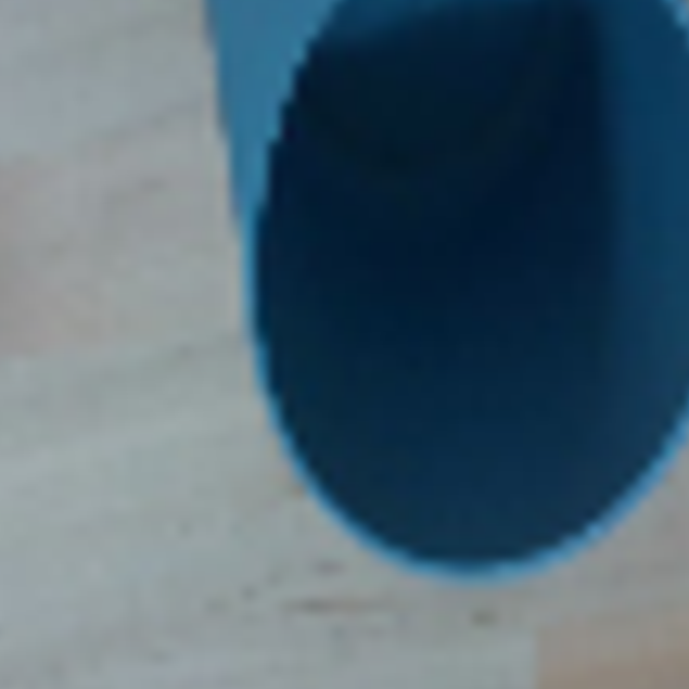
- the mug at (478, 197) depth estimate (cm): 35.3
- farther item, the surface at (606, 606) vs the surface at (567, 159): surface at (606, 606)
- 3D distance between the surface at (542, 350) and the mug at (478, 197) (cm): 5.8
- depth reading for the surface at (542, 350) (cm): 30.2
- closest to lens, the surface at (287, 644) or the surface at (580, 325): surface at (580, 325)
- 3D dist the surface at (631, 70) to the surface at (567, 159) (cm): 3.0
